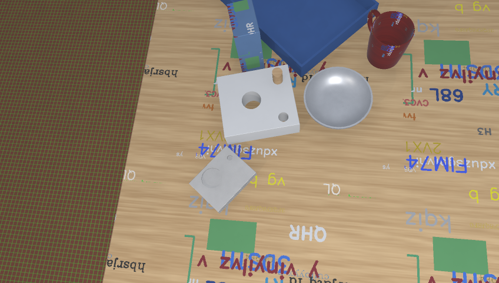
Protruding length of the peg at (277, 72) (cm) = 3.0cm
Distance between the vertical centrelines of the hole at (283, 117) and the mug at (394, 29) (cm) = 24.0cm
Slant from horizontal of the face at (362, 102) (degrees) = 42°
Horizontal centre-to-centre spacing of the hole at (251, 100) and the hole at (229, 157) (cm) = 10.9cm
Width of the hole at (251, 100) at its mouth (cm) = 3.5cm
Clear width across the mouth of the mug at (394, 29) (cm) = 6.9cm
